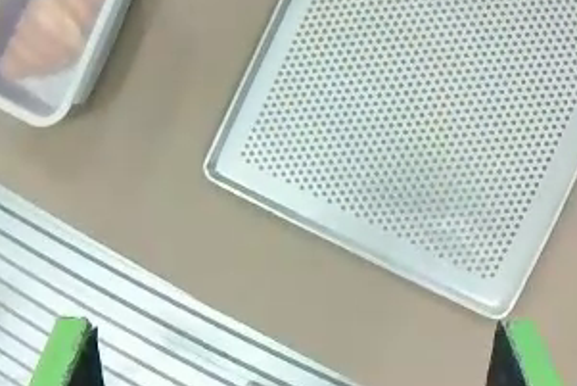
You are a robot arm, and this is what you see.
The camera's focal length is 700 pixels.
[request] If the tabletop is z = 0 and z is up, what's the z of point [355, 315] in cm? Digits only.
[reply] 0.0
